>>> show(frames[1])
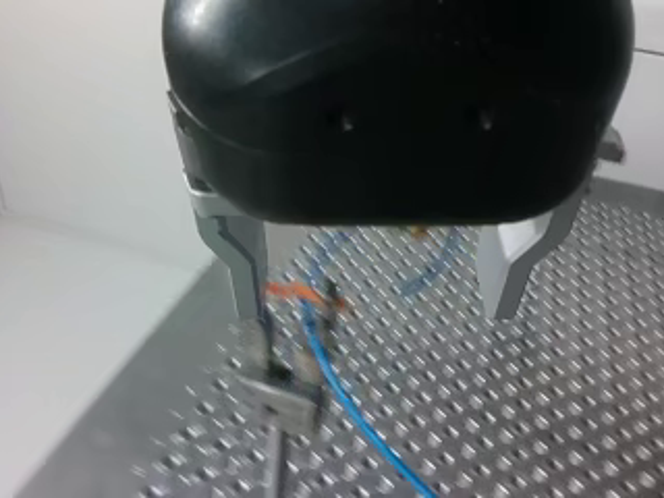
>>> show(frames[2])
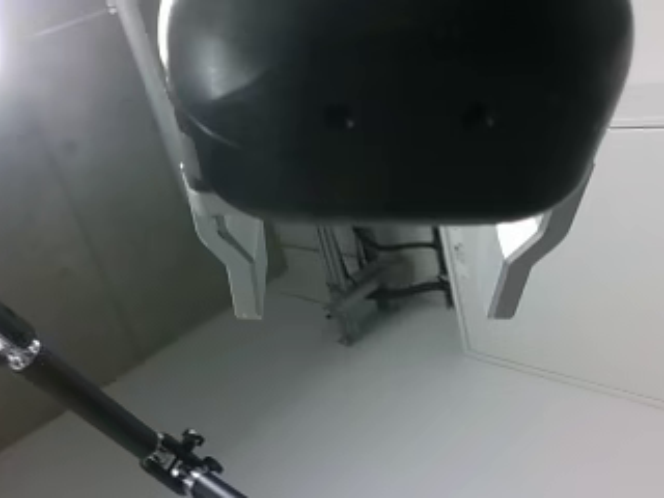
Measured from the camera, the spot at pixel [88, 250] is 231.5 cm away.
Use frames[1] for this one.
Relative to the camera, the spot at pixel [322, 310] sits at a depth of 20.8 cm.
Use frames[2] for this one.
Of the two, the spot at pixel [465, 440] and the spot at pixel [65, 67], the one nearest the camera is the spot at pixel [465, 440].
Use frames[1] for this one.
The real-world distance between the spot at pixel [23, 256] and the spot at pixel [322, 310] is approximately 160.8 cm.
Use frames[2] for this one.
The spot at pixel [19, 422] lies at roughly 217.6 cm from the camera.
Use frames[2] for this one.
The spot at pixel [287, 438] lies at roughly 180.2 cm from the camera.
